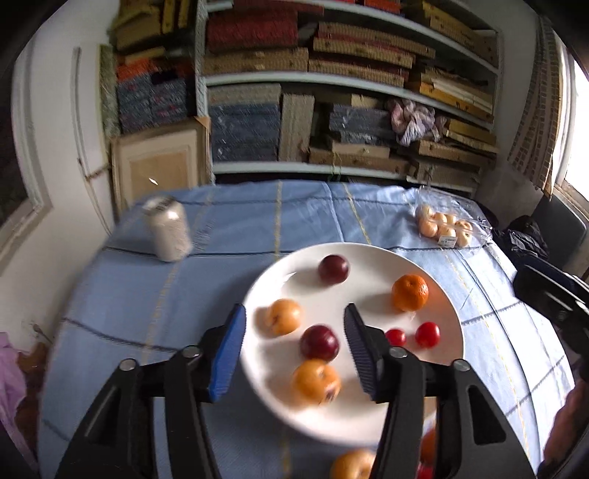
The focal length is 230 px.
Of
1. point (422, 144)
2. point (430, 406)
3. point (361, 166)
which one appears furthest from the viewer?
point (361, 166)

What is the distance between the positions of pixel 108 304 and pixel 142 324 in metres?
0.077

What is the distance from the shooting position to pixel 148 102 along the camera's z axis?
0.917 m

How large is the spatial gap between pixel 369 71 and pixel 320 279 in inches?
46.21

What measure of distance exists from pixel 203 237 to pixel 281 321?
0.746 feet

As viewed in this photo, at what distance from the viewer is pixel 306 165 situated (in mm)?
1217

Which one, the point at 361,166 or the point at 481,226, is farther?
the point at 361,166

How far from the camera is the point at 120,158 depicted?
3.117 ft

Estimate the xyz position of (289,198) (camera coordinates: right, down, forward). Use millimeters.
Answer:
(-13, -113, 478)

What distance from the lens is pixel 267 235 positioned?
383 millimetres

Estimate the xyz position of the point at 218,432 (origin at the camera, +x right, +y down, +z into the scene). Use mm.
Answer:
(-73, 172, 154)

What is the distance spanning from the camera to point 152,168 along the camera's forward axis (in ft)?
3.326

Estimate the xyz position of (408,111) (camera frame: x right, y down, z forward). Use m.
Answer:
(0.642, -0.790, 0.994)

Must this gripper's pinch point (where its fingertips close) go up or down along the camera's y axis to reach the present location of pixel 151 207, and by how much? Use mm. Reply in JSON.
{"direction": "up", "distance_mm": 98}

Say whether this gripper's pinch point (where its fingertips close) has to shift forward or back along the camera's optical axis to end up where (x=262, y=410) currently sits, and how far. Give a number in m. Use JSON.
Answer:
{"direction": "forward", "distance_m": 0.048}

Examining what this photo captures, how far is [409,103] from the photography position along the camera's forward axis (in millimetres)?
988

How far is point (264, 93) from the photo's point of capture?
3.176ft

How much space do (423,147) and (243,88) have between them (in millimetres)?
1024

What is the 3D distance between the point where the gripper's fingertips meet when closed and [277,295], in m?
0.140

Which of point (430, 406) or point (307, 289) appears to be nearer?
point (430, 406)

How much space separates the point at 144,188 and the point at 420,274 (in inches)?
53.37

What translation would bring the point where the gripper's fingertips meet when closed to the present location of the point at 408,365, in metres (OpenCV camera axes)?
(0.040, 0.006, -0.064)

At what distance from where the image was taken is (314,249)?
309 mm

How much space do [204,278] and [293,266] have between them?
0.128 metres

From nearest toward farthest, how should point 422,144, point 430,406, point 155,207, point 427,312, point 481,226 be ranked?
point 430,406
point 427,312
point 155,207
point 481,226
point 422,144

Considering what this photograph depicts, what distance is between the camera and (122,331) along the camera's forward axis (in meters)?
0.216

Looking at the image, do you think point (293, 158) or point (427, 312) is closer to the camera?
point (427, 312)
